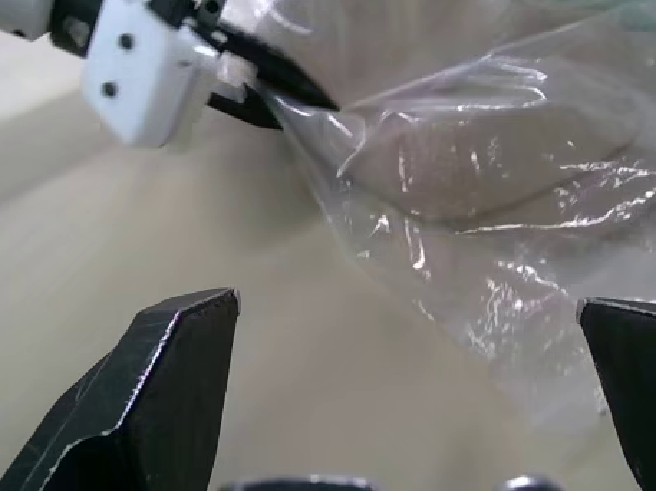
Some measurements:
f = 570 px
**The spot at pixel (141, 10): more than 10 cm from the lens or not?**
Yes.

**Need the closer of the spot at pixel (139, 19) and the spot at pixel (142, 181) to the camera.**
spot at pixel (139, 19)

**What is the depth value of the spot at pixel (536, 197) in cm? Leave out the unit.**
21.5

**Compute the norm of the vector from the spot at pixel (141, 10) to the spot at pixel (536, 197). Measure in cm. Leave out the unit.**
15.4

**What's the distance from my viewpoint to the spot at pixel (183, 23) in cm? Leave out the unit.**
19.4

